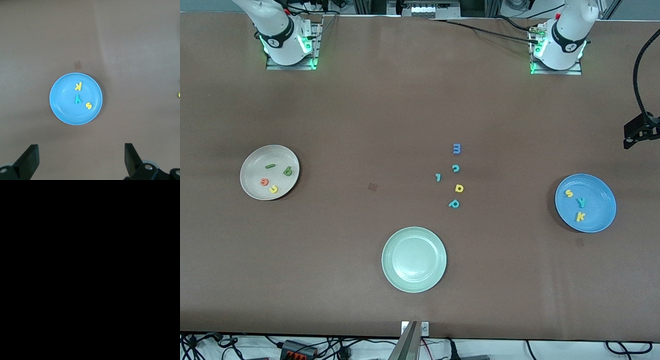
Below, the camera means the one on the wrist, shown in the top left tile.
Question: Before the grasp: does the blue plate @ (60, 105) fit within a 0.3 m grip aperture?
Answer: Yes

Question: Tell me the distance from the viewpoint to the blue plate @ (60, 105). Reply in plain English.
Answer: The blue plate @ (60, 105) appears at a camera distance of 563 mm.

